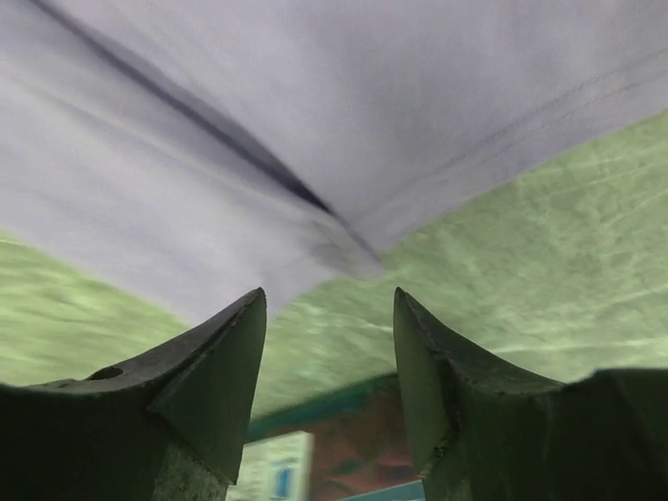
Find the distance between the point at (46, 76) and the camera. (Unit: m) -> About 0.126 metres.
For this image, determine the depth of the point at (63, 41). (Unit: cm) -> The camera is 11.9 centimetres from the point at (63, 41).
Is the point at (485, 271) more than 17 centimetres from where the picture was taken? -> yes
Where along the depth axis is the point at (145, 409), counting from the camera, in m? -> That's 0.060 metres.
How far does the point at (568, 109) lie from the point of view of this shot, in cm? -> Estimated at 14.4 centimetres.
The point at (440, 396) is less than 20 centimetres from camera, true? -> yes
